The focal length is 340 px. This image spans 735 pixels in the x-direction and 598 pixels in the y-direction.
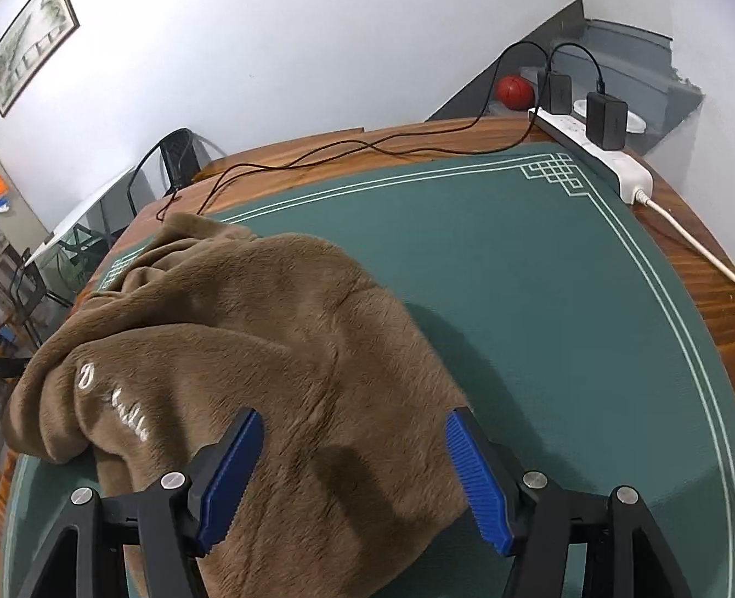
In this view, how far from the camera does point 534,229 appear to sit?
275 mm

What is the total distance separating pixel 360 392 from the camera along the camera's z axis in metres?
0.15

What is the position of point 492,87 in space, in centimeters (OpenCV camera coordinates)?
(67.6, -114.7, 147.3)

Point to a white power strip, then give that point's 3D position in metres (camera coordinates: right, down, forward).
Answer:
[617,163], at (0.282, -0.159, 0.283)

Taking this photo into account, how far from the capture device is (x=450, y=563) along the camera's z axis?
0.12 metres

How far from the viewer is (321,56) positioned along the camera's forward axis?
140.2 cm

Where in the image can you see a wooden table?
(733, 322)

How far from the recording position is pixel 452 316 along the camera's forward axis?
234 mm

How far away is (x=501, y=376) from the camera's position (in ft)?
0.63

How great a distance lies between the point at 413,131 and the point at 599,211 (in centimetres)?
32.0

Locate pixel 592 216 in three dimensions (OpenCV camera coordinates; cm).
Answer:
(21.9, -8.4, 27.1)

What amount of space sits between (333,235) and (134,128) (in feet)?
7.04

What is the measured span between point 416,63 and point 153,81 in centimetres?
147.2

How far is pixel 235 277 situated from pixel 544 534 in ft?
0.58

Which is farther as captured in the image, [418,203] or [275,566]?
[418,203]

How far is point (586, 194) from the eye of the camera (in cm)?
29.6

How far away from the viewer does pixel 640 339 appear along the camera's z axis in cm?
17.9

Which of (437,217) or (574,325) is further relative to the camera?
(437,217)
